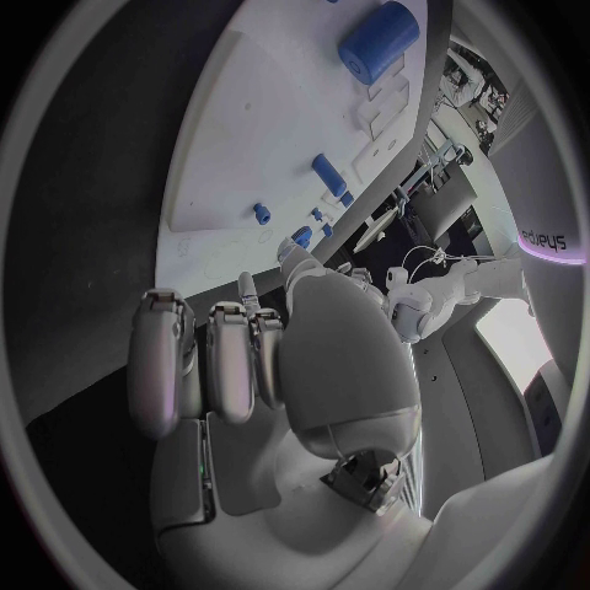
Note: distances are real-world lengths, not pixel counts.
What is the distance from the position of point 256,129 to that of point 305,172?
0.079m

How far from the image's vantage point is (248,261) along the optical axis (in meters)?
0.248

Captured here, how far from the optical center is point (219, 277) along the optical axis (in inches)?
8.66

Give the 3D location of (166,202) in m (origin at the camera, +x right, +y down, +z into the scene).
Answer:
(-0.087, -0.052, 0.089)

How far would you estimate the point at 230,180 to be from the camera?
101mm

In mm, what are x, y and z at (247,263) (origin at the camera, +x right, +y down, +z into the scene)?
(-68, -39, 252)

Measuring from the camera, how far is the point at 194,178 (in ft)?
0.265

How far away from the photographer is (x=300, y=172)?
0.146 metres

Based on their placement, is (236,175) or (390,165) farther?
(390,165)

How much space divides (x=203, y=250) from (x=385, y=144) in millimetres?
299

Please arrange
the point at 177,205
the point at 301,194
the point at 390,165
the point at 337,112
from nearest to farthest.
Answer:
1. the point at 177,205
2. the point at 337,112
3. the point at 301,194
4. the point at 390,165

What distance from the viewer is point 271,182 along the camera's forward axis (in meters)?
0.132

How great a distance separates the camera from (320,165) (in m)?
0.139

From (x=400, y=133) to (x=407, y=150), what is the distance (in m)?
0.187

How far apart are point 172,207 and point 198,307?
195mm

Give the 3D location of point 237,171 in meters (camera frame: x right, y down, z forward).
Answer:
(-0.037, -0.069, 0.099)

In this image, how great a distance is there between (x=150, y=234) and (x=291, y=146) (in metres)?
0.127

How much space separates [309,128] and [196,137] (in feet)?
0.293

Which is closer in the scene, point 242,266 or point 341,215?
point 242,266

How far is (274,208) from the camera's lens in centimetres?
17.0

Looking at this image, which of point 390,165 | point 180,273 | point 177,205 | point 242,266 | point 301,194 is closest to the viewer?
point 177,205

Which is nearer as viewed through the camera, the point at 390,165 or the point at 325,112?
the point at 325,112

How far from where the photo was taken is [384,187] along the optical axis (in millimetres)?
446
